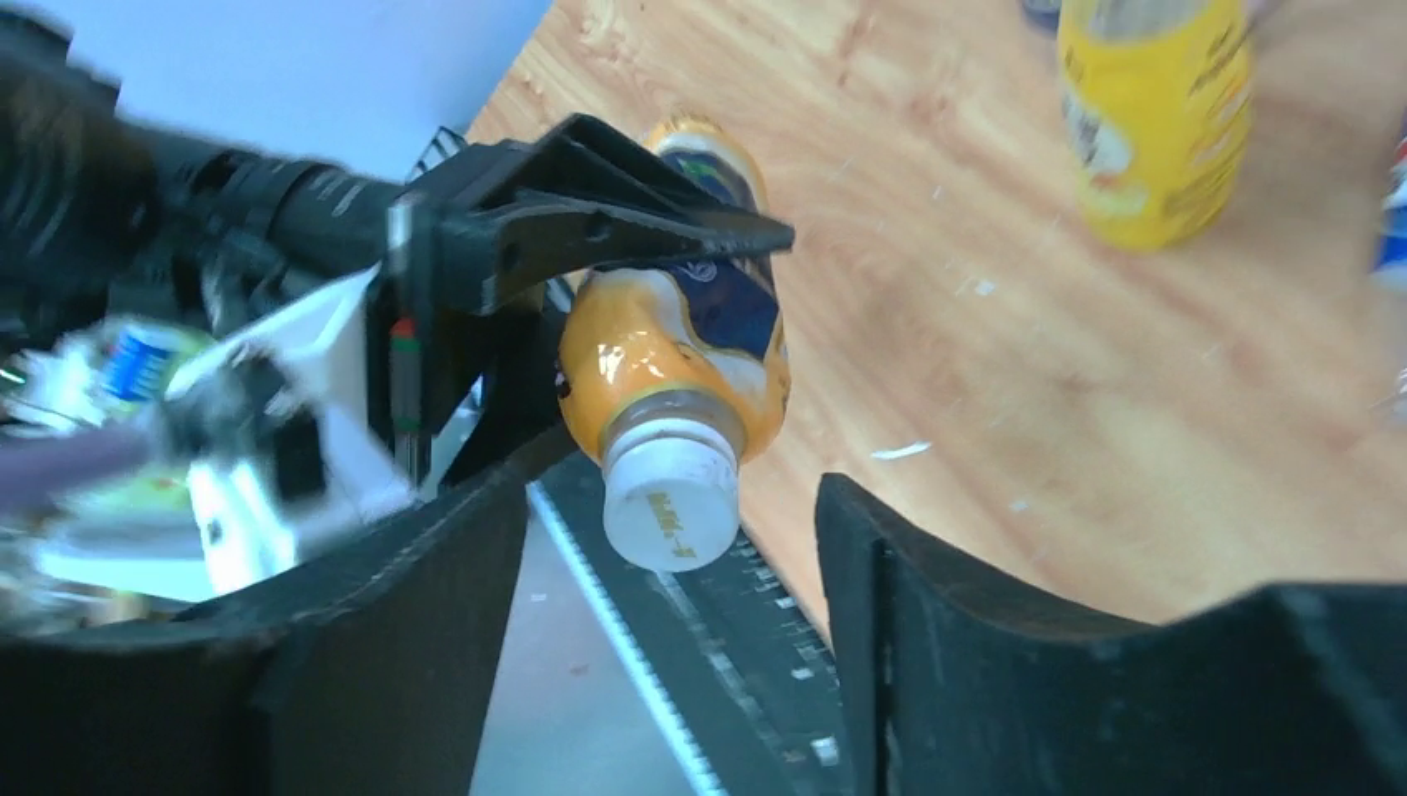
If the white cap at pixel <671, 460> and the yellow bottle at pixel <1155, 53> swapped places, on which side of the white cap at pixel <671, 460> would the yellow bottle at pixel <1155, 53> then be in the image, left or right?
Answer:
left
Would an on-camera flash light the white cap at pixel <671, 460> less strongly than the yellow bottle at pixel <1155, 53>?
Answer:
no
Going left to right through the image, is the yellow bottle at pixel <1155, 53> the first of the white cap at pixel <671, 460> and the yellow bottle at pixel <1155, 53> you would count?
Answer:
no
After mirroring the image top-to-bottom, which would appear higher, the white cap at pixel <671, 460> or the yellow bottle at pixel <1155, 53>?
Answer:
the white cap
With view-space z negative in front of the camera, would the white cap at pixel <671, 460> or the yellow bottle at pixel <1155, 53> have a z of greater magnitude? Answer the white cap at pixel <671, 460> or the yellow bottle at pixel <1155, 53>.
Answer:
the yellow bottle
